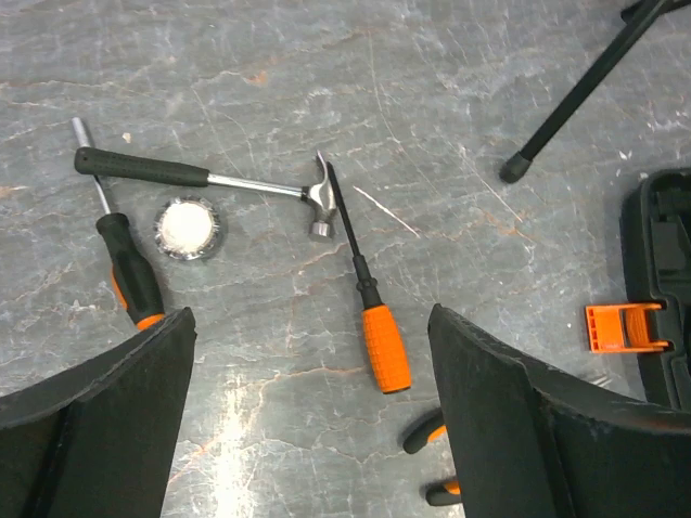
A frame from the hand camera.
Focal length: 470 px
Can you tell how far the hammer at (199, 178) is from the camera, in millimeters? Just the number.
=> 375
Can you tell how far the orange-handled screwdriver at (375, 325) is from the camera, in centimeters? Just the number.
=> 34.6
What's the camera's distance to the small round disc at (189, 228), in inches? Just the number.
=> 14.4
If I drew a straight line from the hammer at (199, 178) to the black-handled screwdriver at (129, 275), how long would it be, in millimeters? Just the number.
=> 94
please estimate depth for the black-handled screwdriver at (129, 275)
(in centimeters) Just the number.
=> 34.5
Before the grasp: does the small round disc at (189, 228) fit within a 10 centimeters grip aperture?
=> Yes
